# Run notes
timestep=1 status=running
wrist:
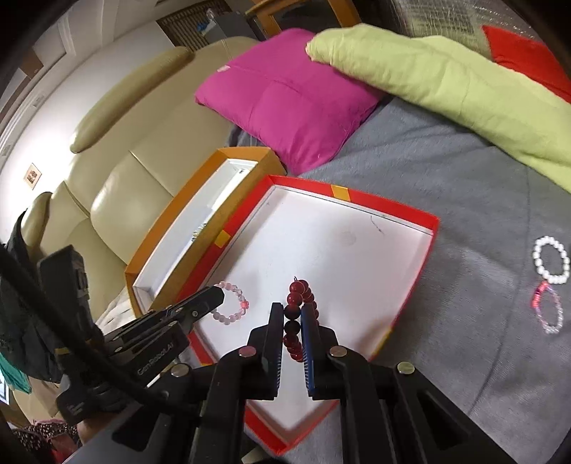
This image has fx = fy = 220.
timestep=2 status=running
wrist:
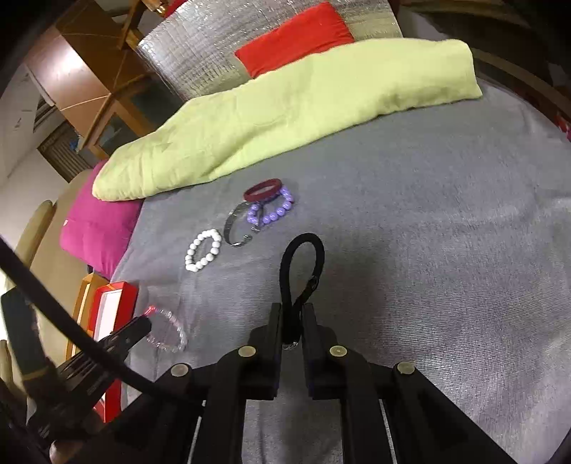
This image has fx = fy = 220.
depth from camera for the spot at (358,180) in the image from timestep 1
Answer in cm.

about 28.3 centimeters

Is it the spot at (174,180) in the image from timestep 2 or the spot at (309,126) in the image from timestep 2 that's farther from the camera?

the spot at (174,180) in the image from timestep 2

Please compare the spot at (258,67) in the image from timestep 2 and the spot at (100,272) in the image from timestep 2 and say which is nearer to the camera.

the spot at (100,272) in the image from timestep 2

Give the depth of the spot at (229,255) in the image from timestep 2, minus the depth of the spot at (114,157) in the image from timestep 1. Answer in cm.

-17.1 centimeters

